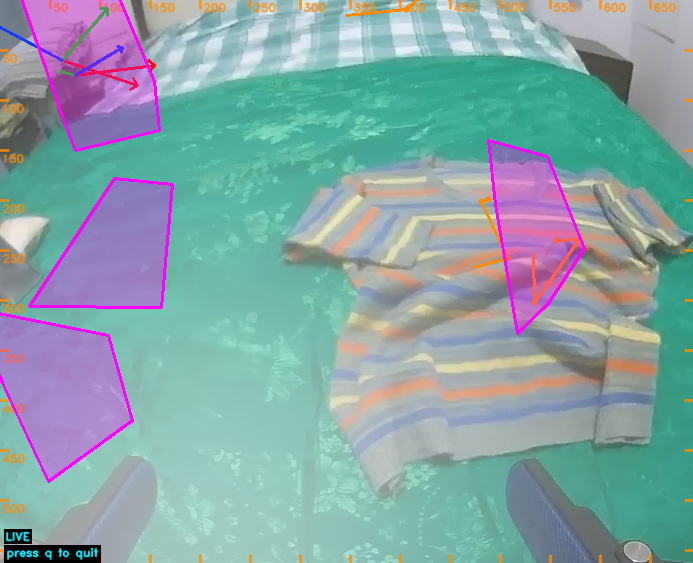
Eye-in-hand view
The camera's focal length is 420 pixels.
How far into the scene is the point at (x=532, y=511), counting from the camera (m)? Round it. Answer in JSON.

{"result_m": 0.09}

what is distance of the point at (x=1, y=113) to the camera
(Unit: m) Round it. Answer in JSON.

{"result_m": 1.49}

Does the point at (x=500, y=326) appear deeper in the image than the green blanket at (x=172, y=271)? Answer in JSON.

{"result": false}

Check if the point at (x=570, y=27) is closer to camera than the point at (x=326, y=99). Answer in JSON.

{"result": false}

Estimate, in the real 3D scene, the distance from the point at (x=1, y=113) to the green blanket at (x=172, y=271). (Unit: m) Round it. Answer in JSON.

{"result_m": 2.04}

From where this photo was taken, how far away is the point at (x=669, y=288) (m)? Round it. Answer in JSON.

{"result_m": 0.39}

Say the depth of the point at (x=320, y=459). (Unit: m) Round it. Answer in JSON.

{"result_m": 0.30}

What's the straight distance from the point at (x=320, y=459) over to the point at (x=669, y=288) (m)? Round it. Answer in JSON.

{"result_m": 0.43}

